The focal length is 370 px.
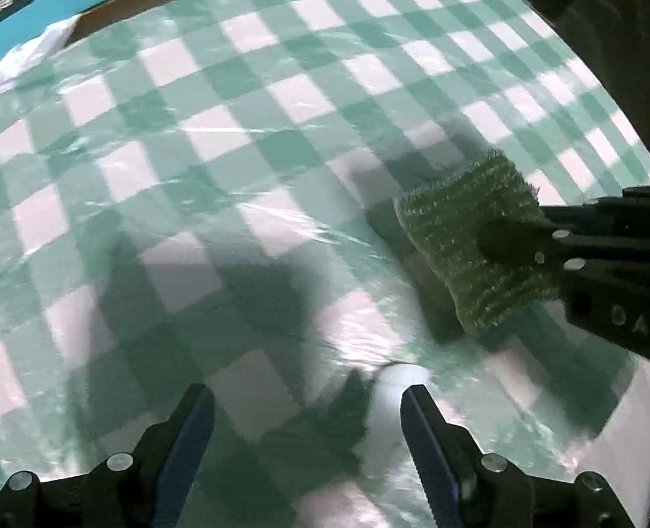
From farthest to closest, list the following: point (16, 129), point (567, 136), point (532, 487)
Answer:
point (567, 136) > point (16, 129) > point (532, 487)

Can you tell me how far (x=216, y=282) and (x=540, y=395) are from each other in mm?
180

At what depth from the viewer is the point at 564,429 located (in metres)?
0.154

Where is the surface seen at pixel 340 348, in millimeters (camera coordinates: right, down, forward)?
(7, 40, 169)

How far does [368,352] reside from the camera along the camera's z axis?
0.171 meters

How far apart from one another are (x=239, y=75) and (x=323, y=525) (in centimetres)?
25.6

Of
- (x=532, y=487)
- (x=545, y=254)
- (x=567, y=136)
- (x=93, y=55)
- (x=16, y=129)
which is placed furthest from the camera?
(x=567, y=136)

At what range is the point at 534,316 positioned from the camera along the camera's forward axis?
0.185m

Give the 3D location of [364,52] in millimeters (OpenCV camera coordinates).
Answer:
(30, -157, 237)

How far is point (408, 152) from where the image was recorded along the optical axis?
0.716 feet

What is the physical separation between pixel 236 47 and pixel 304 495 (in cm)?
26.7

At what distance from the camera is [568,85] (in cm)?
26.9

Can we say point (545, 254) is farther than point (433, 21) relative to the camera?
No

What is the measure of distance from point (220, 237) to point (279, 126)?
7.8cm

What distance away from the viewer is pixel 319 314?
174 millimetres

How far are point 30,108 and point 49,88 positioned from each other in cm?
1.9

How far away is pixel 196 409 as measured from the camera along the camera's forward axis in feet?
0.306

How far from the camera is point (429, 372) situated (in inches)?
6.53

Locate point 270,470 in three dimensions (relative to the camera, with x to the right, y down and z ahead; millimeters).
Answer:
(-23, 91, 142)

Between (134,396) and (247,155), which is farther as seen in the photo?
(247,155)

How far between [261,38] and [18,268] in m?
0.211

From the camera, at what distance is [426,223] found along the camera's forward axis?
159mm

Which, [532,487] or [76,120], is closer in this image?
[532,487]
